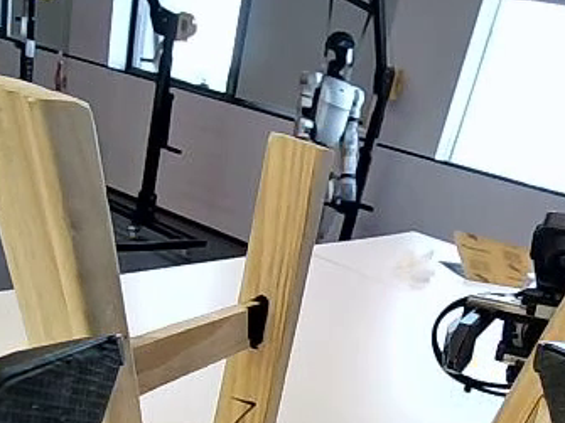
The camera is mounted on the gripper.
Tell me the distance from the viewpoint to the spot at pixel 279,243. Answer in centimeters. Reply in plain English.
I'd say 27 cm.
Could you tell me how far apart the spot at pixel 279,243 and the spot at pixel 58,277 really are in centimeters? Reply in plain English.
Roughly 13 cm.
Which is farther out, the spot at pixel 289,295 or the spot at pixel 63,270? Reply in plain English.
The farther one is the spot at pixel 289,295.
